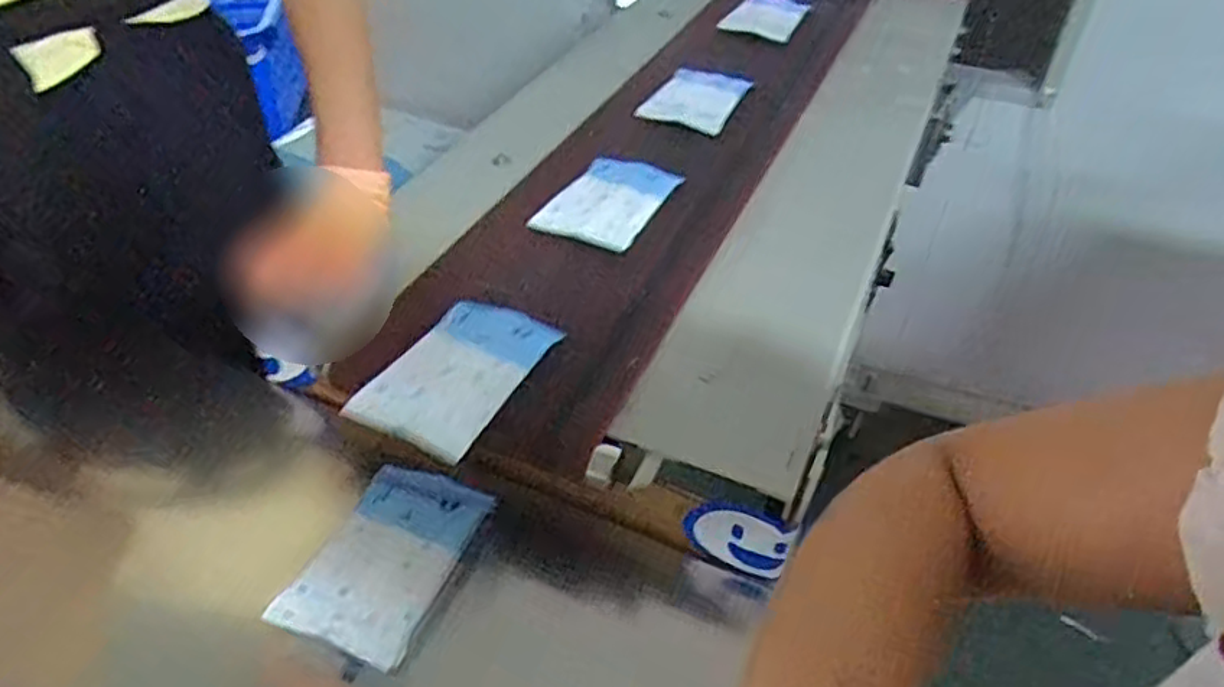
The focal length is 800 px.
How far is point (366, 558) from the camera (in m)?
0.509
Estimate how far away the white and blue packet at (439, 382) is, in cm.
54.0
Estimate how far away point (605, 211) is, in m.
0.699
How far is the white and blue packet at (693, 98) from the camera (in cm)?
87.6
